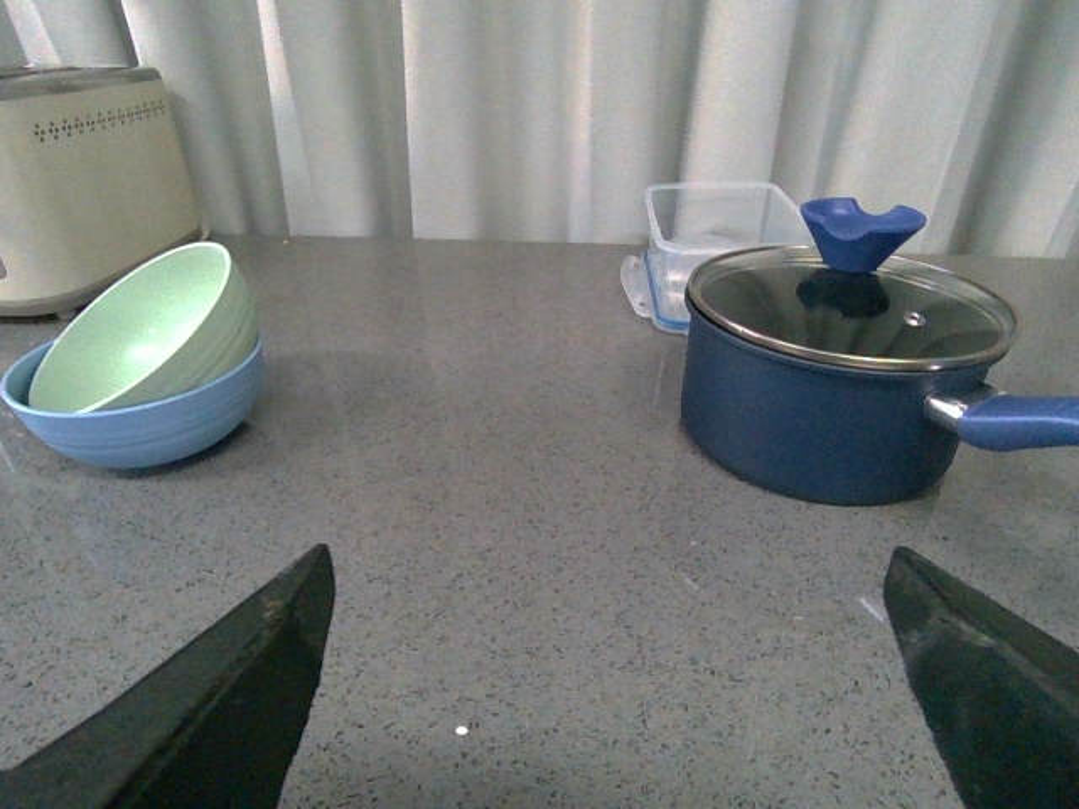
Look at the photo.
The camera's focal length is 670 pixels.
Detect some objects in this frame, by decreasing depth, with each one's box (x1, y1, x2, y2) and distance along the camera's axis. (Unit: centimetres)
clear plastic container: [624, 182, 813, 332]; 73.3 cm
white curtain: [0, 0, 1079, 256]; 72.3 cm
beige toaster: [0, 67, 204, 317]; 58.5 cm
light green bowl: [29, 243, 260, 413]; 43.4 cm
blue bowl: [0, 337, 263, 469]; 35.0 cm
blue cooking pot: [681, 199, 1079, 506]; 30.9 cm

